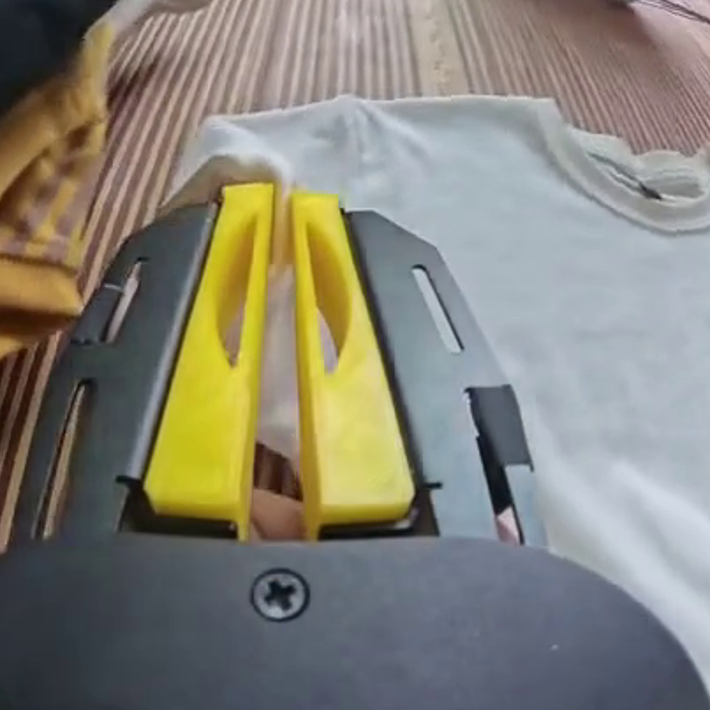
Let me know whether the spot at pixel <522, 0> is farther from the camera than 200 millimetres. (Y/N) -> Y.
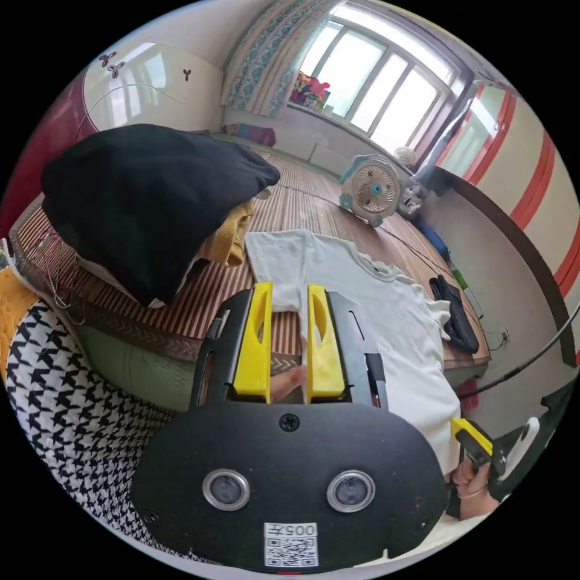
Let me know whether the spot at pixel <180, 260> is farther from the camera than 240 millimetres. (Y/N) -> N.
